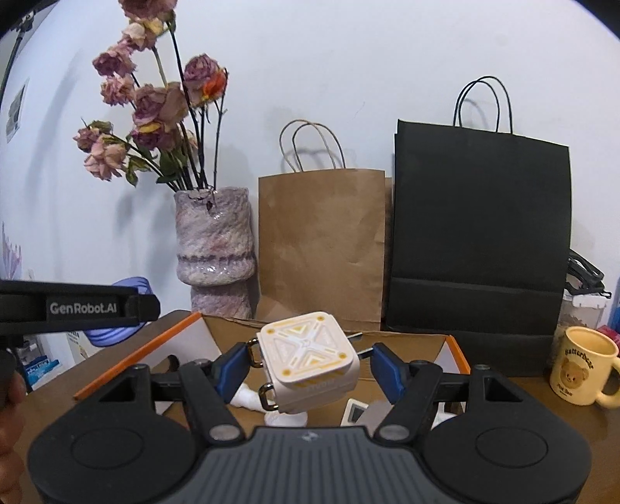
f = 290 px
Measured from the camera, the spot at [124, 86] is 0.33 metres away.
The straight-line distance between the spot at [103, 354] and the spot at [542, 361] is 0.68 metres.
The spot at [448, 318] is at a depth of 0.34 metres.
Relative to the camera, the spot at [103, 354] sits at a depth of 0.37 metres.
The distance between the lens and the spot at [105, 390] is 0.06 metres.
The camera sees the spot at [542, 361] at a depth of 0.30 metres.
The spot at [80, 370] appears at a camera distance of 0.31 metres.
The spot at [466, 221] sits 0.31 metres from the camera.
